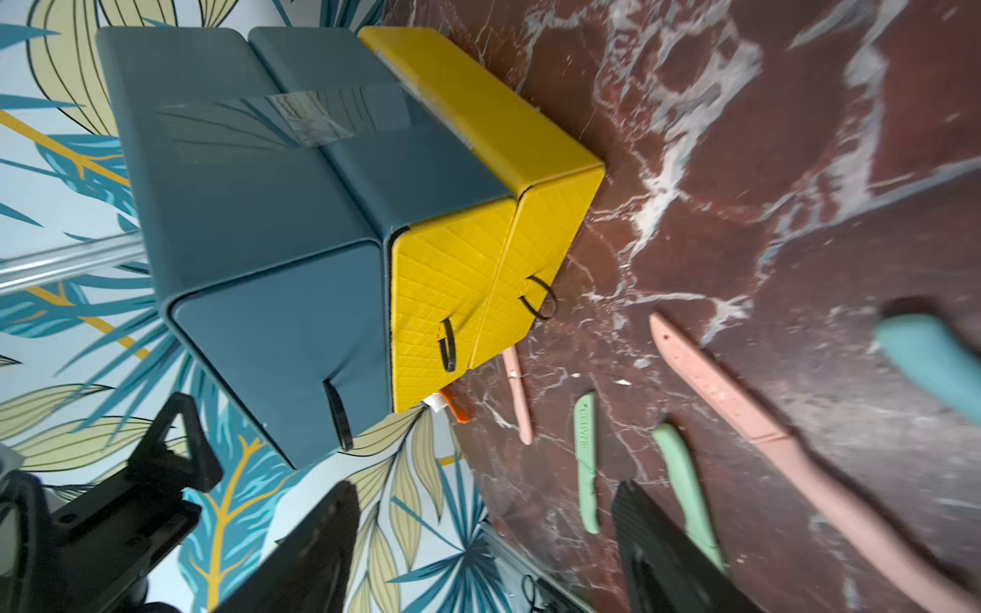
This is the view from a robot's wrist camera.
The TCP must translate sideways to align with the yellow toolbox at (x=536, y=158), by 29 mm right.
The axial distance from the jaws to the yellow toolbox at (x=536, y=158) is 143 mm.
The horizontal offset in the image from the tool tip to the pink knife at (x=866, y=528) is 182 mm right.
For alignment with the green knife at (x=584, y=414), the direction of travel is right.
In the gripper's forward direction, the gap from the tips to the green knife at (x=584, y=414) measures 177 mm.
